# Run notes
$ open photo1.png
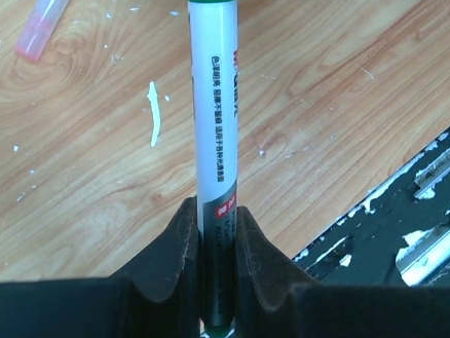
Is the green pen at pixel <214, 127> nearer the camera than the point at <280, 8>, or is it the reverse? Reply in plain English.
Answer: Looks like the green pen at pixel <214, 127>.
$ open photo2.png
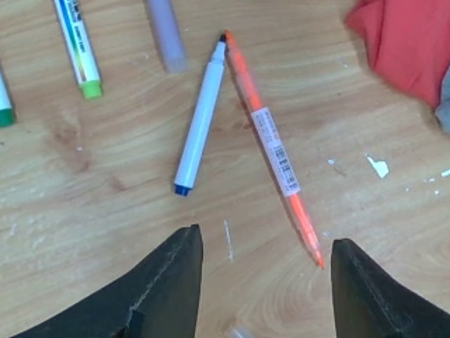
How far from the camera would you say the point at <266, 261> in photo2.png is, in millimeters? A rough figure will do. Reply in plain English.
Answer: 299 millimeters from the camera.
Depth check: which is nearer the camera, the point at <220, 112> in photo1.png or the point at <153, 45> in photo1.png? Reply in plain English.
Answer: The point at <220, 112> in photo1.png, I think.
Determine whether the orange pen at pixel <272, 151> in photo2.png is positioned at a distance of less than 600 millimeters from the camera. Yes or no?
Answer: Yes.
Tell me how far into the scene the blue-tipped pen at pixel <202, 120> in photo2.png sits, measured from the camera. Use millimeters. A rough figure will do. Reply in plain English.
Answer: Estimated at 288 millimeters.
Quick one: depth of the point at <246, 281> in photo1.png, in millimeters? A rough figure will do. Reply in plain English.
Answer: That's 81 millimeters.
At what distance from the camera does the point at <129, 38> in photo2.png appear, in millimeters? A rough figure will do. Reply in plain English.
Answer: Roughly 291 millimeters.
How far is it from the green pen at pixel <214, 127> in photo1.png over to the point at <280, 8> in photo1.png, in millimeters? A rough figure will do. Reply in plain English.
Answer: Straight line: 154 millimeters.
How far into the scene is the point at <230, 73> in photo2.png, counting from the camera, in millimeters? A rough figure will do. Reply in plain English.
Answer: Its depth is about 296 millimeters.
